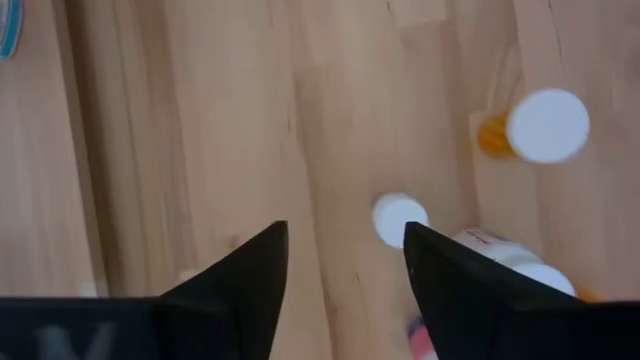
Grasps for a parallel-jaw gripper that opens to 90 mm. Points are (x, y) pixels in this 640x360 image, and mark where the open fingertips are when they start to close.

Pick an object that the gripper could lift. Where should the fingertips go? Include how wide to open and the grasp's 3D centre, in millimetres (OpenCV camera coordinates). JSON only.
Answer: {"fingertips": [[515, 85], [534, 178]], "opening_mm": 66, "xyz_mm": [141, -36, 224]}

